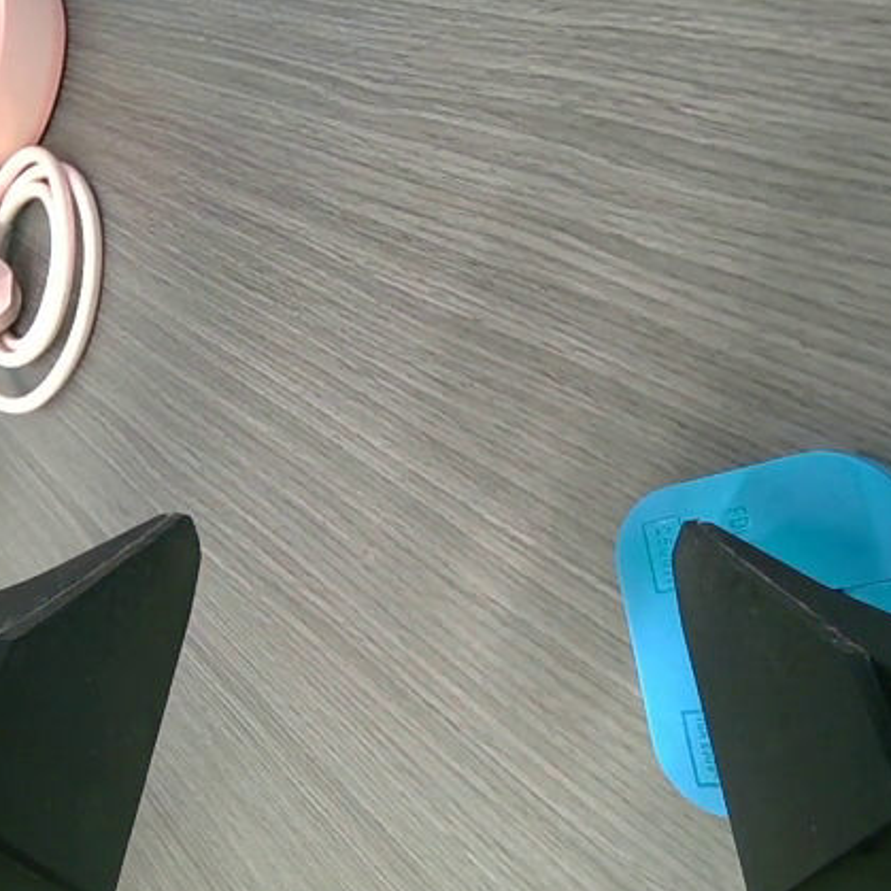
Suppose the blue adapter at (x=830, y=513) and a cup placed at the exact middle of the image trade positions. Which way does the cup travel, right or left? Right
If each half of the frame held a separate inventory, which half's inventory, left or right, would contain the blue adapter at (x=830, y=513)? Right
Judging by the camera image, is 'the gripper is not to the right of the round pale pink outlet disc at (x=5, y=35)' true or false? False
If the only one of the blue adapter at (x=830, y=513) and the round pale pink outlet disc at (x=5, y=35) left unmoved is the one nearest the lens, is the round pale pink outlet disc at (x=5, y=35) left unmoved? No
